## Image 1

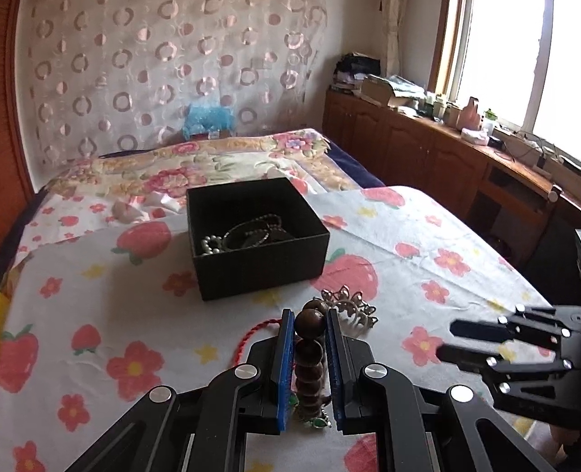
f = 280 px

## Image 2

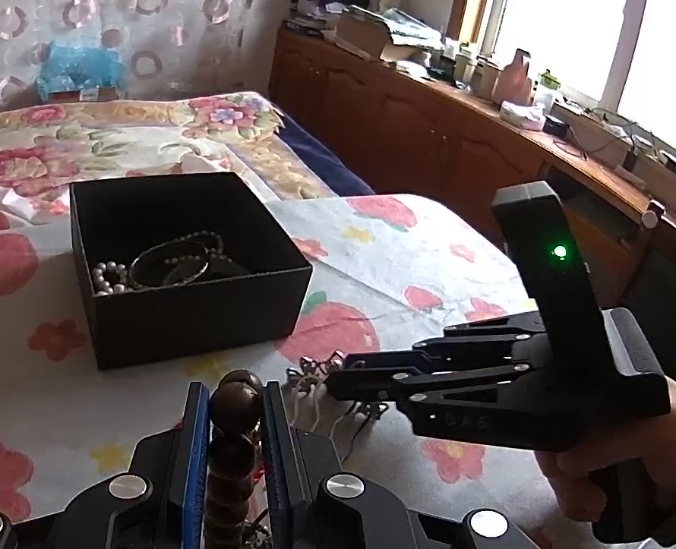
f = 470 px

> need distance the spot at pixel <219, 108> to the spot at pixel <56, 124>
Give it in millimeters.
around 508 mm
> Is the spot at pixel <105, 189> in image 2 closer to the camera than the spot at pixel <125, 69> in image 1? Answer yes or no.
yes
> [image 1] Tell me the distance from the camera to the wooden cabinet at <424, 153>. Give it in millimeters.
around 1399 mm
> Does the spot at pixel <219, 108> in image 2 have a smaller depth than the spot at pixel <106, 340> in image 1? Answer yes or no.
no
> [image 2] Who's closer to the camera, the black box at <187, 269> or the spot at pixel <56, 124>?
the black box at <187, 269>
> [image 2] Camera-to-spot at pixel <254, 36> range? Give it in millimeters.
around 2058 mm
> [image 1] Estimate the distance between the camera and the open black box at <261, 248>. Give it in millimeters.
around 239 mm
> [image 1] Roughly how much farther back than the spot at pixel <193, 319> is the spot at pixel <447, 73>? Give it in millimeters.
around 1300 mm
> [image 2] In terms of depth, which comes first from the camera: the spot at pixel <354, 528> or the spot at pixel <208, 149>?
the spot at pixel <354, 528>
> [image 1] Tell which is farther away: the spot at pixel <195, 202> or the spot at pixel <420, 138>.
the spot at pixel <420, 138>
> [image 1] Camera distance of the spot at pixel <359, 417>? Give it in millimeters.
around 61 mm
